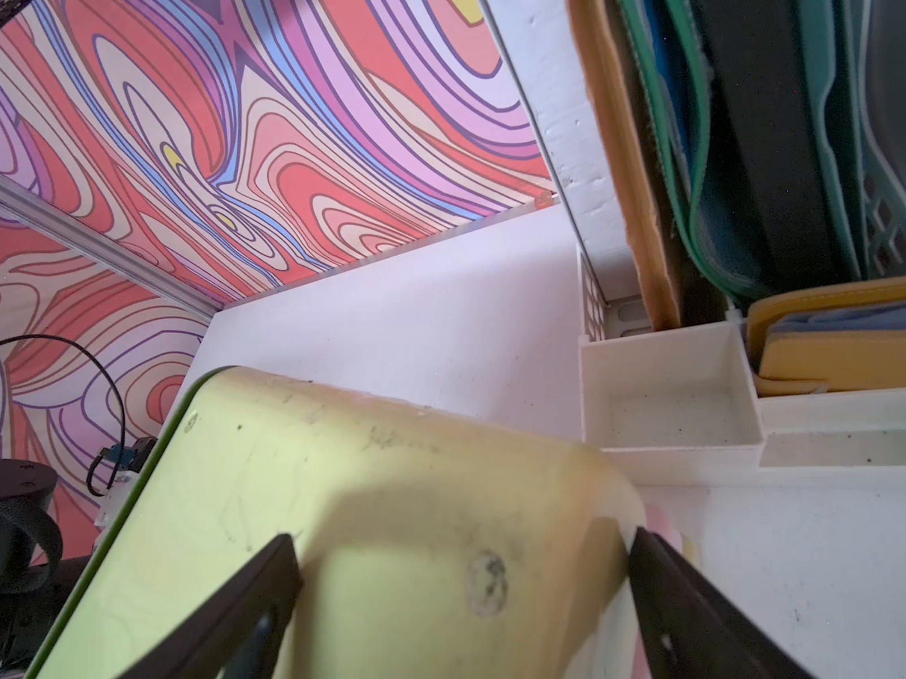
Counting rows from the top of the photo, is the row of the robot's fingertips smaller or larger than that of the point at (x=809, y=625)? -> Smaller
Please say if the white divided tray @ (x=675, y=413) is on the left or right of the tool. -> right
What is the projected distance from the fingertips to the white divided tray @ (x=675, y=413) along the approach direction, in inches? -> 6.4
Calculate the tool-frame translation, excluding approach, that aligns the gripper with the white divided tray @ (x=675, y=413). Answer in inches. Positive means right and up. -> (5.7, -3.1)
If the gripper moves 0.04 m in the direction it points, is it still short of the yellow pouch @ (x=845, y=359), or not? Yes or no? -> Yes
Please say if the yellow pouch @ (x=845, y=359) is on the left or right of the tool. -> right
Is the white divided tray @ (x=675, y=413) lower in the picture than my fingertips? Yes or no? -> No
